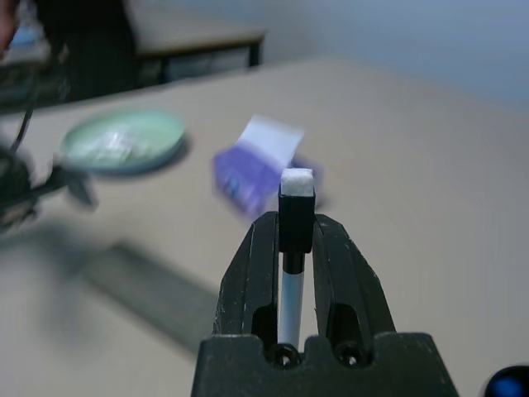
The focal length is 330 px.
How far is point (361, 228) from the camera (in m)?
0.42
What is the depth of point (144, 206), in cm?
43.5
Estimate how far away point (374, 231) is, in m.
0.42
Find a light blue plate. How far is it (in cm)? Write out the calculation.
Pixel: (121, 141)
Endpoints: (61, 141), (182, 141)
Size in the image = 182 - 61 = 121 px
True size ~ 18.9 cm
Distance = focal length * true size / size in the image = 330 * 18.9 / 121 = 51.5 cm
